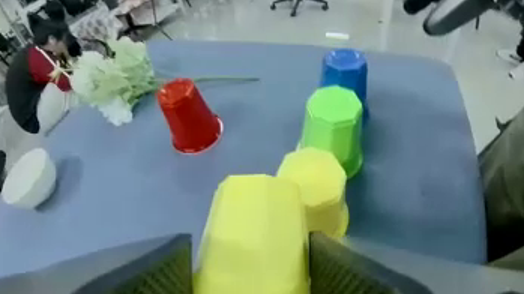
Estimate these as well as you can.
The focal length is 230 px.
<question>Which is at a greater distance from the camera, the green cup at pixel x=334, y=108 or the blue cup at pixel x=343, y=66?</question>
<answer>The blue cup.</answer>
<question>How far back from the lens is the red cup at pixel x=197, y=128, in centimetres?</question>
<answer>Depth: 27.6 centimeters.</answer>
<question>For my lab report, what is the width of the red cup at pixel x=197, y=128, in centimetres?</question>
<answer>5.3 centimeters or so.</answer>
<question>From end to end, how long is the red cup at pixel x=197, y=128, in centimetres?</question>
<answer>around 9.5 centimeters</answer>
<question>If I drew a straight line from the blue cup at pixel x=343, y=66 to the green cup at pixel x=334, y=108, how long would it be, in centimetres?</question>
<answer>Around 6.7 centimeters, point to point.</answer>
